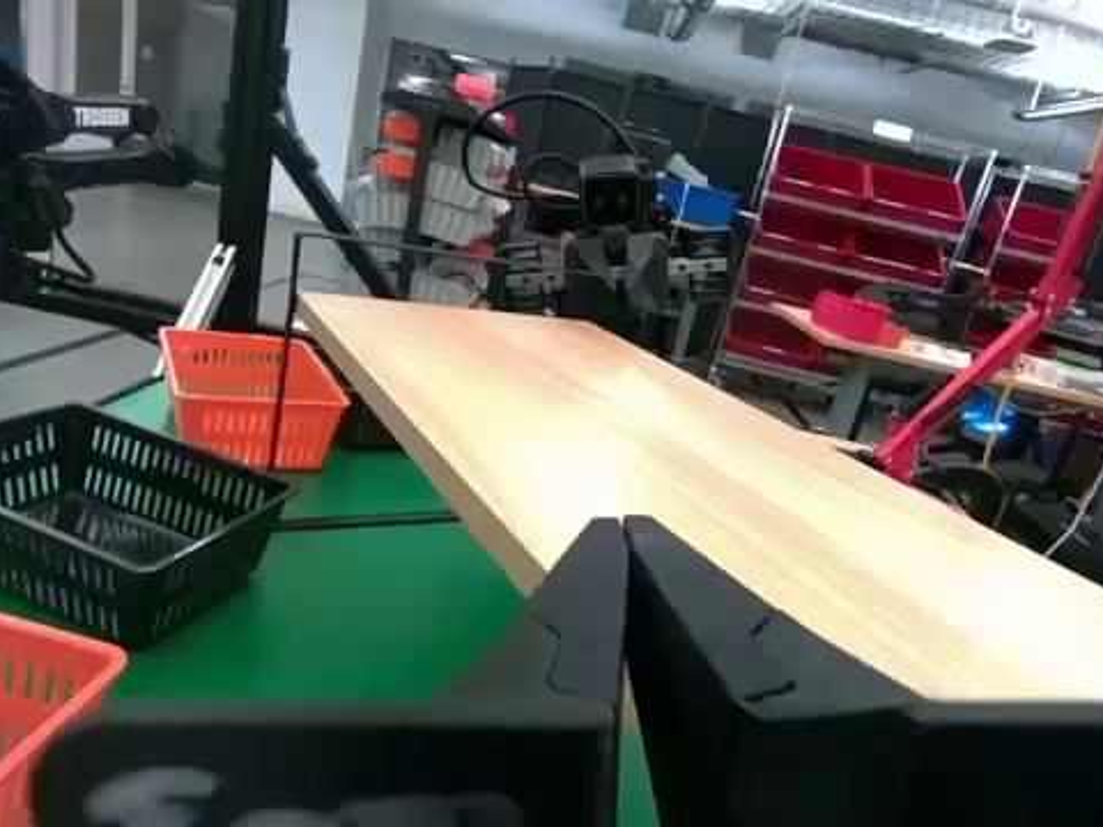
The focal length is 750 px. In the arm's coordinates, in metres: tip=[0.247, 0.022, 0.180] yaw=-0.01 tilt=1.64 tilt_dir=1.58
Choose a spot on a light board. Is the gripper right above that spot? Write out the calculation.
Light board: pixel (729, 506)
Going straight down, the gripper lands at: (564, 747)
Gap right in the picture ≈ 0.058 m
Gap up in the picture ≈ 0.126 m
Picture right, in the arm's axes = (cos(yaw), sin(yaw)) = (cos(-0.01), sin(-0.01)) = (1.000, -0.010)
Picture up, in the arm's axes = (-sin(yaw), cos(yaw)) = (0.010, 1.000)
Move = gap right × picture right + gap up × picture up = 0.058 × (1.000, -0.010) + 0.126 × (0.010, 1.000) = (0.059, 0.125) m
Target = tip + move = (0.247, 0.022) + (0.059, 0.125) = (0.306, 0.147) m
Distance to move = √(0.059² + 0.125²) = 0.138 m
Lined up (within 0.02 m)? 0.138 ≥ 0.02, so no
